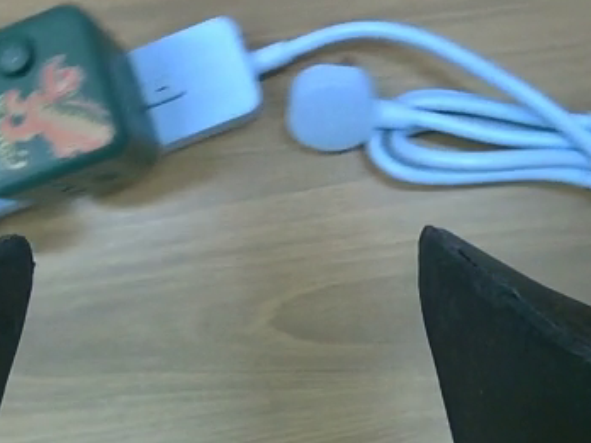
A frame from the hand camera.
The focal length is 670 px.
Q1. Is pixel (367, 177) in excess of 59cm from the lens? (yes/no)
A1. No

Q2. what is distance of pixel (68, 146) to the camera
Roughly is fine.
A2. 21cm.

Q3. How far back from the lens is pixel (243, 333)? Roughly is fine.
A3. Pixel (243, 333) sits about 30cm away.

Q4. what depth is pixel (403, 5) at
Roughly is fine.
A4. Around 30cm.

